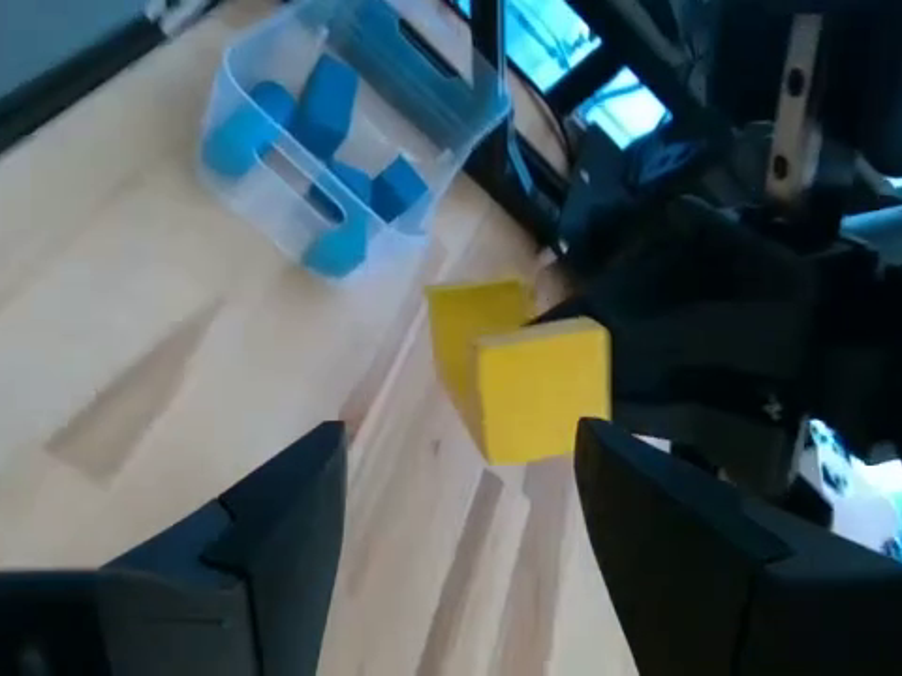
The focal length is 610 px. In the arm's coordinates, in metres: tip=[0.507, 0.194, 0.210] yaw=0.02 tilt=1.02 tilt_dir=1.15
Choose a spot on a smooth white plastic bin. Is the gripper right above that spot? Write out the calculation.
Smooth white plastic bin: at (429, 109)
Going straight down, the gripper lands at: (154, 582)
Error right in the image ≈ 0.125 m
Error up in the image ≈ 0.350 m
Image right, in the arm's axes = (cos(yaw), sin(yaw)) = (cos(0.02), sin(0.02)) = (1.000, 0.020)
Image up, in the arm's axes = (-sin(yaw), cos(yaw)) = (-0.020, 1.000)
Move = error right × image right + error up × image up = 0.125 × (1.000, 0.020) + 0.350 × (-0.020, 1.000) = (0.118, 0.352) m
New position = tip + move = (0.507, 0.194) + (0.118, 0.352) = (0.625, 0.546) m
Distance to move = √(0.118² + 0.352²) = 0.371 m
Lined up (within 0.02 m)? 0.371 ≥ 0.02, so no
